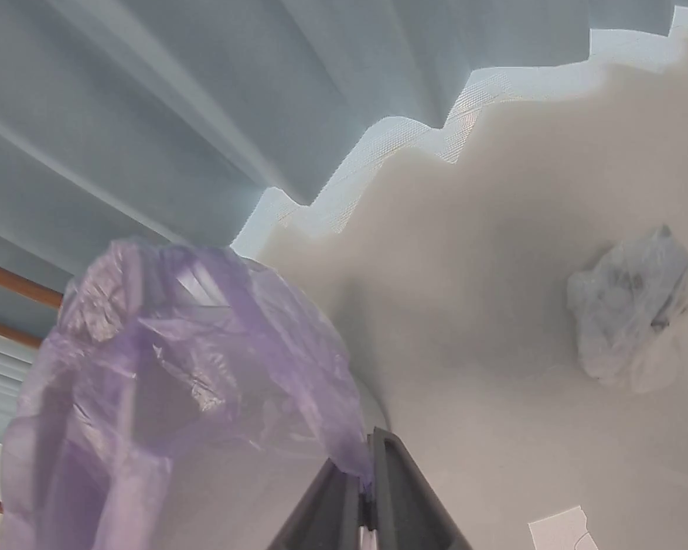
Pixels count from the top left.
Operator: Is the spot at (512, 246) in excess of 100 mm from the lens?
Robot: yes
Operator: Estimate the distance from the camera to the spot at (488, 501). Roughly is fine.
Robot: ~189 mm
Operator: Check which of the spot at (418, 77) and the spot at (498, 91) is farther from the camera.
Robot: the spot at (498, 91)
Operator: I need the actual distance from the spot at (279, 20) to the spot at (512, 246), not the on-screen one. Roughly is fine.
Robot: ~365 mm
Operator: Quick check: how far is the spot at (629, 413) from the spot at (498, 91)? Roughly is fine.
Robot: ~446 mm
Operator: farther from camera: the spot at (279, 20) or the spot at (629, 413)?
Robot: the spot at (279, 20)
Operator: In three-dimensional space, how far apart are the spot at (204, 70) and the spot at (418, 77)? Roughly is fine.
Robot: ~235 mm
